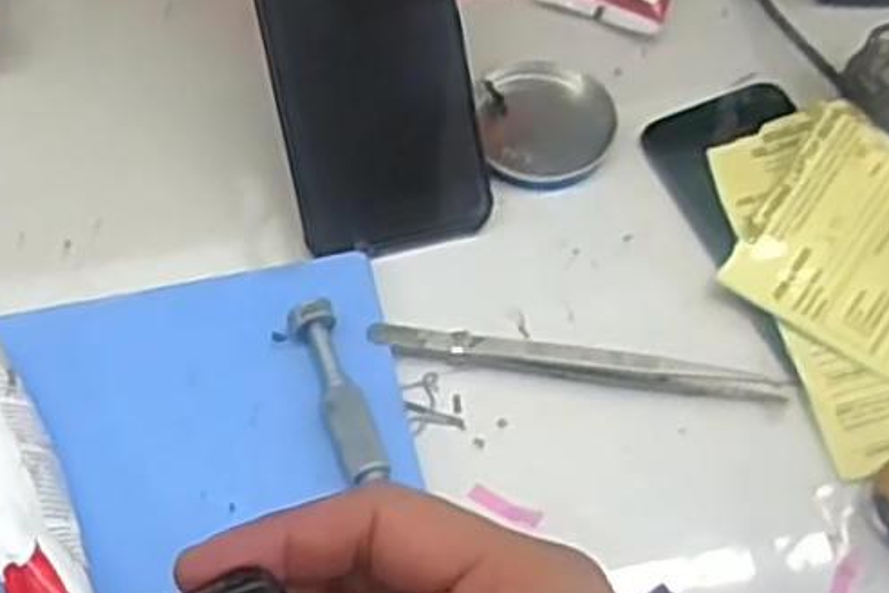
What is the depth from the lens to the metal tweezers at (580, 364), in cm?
44.2
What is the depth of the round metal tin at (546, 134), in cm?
49.4
